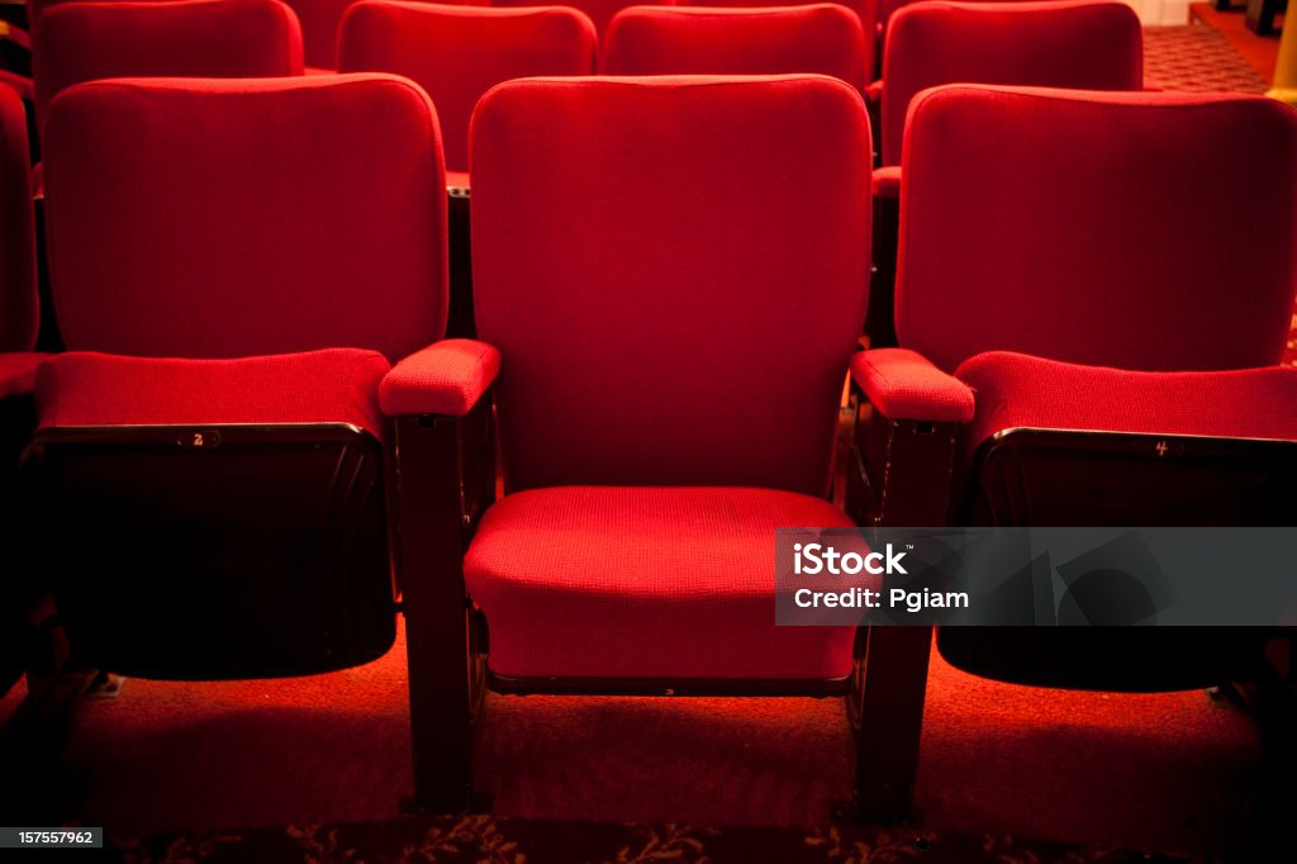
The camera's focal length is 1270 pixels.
(1) distance camera the padded armrest at (x=911, y=387)
[A] 0.7 m
[B] 1.4 m
[C] 2.8 m
Solution: B
(2) From the image, estimate how long the red theater seat at (x=674, y=371) really is.
[A] 1.0 m
[B] 1.6 m
Solution: A
(3) What's the span of the red seat cushion at (x=647, y=584) along its longest direction?
[A] 0.3 m
[B] 0.4 m
Solution: B
